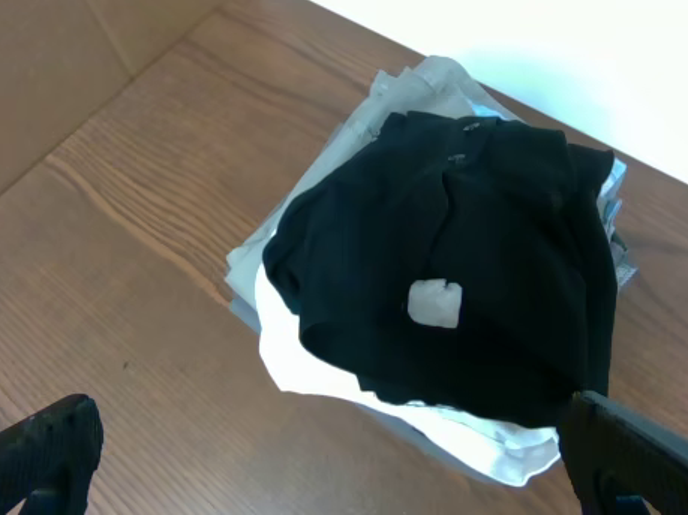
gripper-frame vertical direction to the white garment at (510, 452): down
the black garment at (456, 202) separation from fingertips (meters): 0.213
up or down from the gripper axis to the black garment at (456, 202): down
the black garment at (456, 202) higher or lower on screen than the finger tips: higher
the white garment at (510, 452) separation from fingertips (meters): 0.254
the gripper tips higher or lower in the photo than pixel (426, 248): lower
